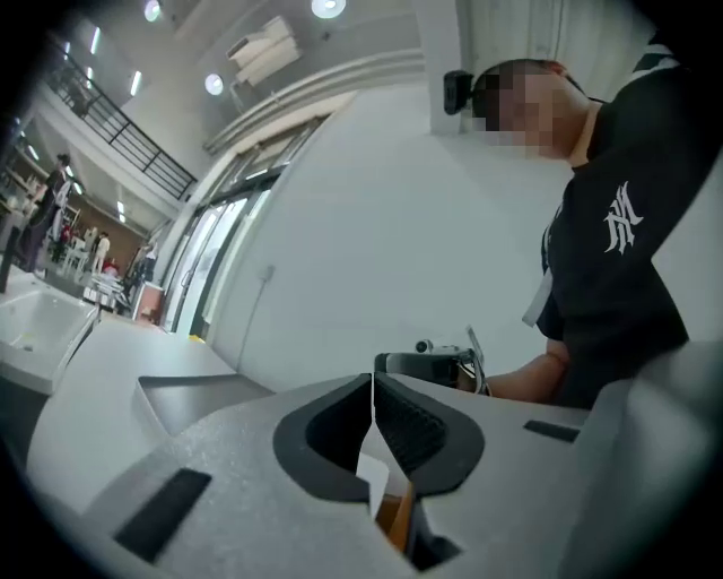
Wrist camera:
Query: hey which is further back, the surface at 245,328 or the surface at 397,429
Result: the surface at 245,328
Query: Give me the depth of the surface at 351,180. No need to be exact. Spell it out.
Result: thirty-seven inches
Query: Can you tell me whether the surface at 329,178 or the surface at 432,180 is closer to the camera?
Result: the surface at 432,180
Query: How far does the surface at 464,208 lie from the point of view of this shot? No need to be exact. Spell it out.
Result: twenty-six inches
